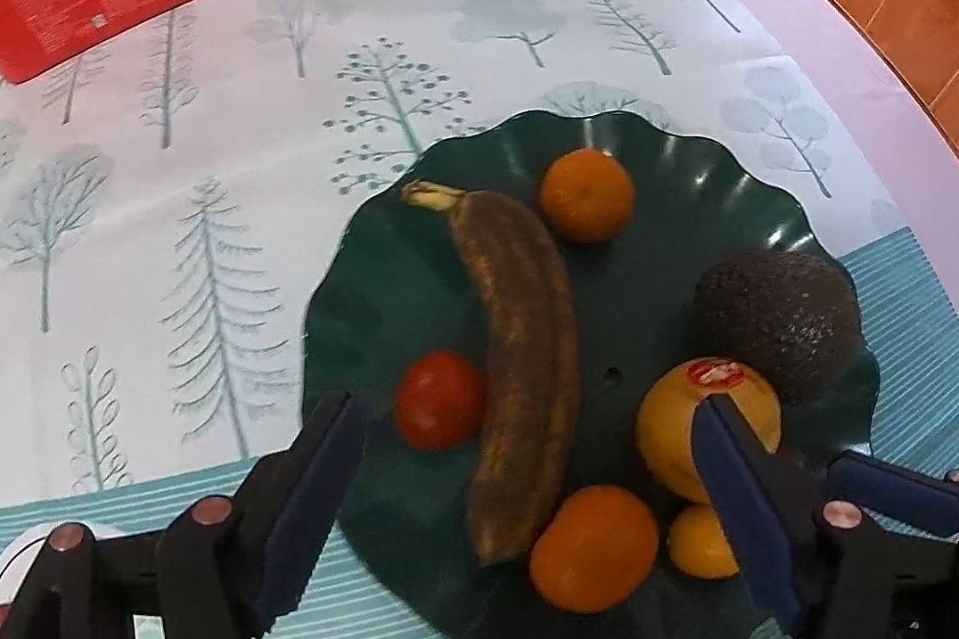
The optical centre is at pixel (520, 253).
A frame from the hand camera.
Question: Using the camera axes x right, y forward, z up, what are the x, y, z coordinates of the avocado in centimeters?
Answer: (9.5, 18.6, -1.8)

Question: how far is the brown banana from the camera along each axis (x right, y forward, z up)? give three numbers in centimeters.
Answer: (-0.3, 20.2, 0.1)

